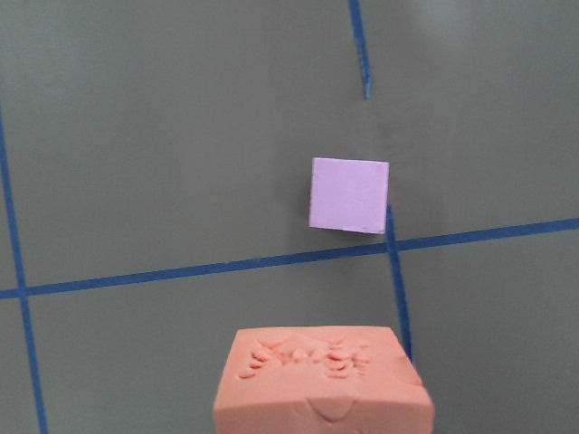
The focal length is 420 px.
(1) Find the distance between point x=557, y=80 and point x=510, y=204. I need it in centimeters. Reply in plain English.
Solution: Somewhere around 11.9 cm.
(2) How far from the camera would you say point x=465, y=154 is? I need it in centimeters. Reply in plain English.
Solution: Roughly 38.9 cm.
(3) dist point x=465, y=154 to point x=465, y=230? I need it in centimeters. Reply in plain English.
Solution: 7.0 cm
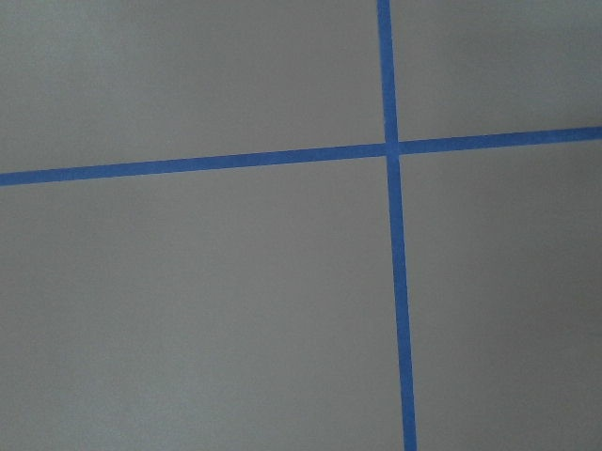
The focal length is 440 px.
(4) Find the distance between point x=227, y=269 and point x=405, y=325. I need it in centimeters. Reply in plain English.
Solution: Somewhere around 14.4 cm.
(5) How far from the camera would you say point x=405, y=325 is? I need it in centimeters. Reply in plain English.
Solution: Roughly 33.5 cm.
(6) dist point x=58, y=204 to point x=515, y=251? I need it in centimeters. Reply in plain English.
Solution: 35.4 cm
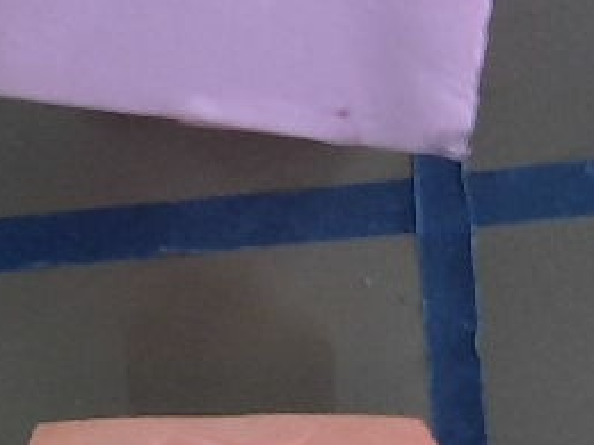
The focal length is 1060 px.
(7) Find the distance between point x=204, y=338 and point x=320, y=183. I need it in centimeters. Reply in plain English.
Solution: Somewhere around 3.4 cm.
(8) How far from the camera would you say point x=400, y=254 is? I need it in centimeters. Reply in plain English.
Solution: Roughly 18.8 cm.
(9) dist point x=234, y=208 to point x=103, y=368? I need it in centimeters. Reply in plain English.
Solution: 3.6 cm
